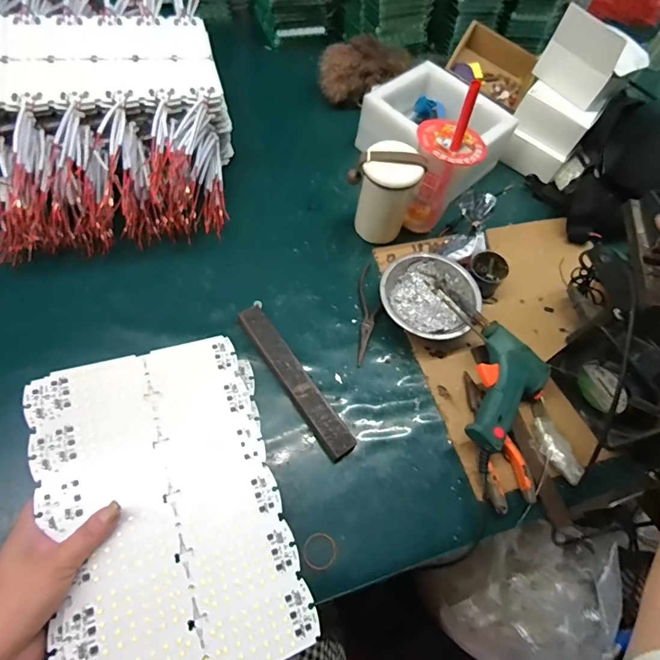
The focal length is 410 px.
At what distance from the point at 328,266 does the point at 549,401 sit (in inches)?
13.15

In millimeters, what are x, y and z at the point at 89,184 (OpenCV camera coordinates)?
(-299, -182, 512)

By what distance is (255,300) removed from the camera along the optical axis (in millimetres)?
537

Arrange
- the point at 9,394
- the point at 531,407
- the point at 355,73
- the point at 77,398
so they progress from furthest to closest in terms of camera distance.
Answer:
the point at 355,73 > the point at 531,407 > the point at 9,394 > the point at 77,398

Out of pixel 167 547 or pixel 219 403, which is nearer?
pixel 167 547

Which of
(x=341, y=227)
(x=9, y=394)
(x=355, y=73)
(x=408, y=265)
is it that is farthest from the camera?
(x=355, y=73)

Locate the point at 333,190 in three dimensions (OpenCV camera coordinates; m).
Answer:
(0.006, -0.220, 0.647)

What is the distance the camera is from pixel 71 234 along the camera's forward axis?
52.0cm

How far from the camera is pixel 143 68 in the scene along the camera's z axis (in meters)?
0.55

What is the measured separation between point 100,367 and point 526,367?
462 mm

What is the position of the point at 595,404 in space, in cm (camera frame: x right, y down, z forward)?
(30.2, 8.4, 46.8)

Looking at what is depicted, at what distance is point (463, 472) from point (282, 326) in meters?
0.27

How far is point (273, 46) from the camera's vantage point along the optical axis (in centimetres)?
80.6

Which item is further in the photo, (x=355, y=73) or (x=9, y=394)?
(x=355, y=73)

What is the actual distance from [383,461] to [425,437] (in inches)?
2.33

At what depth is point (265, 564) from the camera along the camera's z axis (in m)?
0.36

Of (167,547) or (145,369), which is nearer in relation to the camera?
(167,547)

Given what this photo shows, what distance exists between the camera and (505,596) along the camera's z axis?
1.944 ft

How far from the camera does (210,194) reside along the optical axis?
0.58m

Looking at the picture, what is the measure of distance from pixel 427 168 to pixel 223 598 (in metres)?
0.50

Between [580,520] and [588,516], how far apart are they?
1.3cm

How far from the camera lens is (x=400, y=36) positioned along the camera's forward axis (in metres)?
0.75

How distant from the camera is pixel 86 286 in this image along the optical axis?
1.670 feet
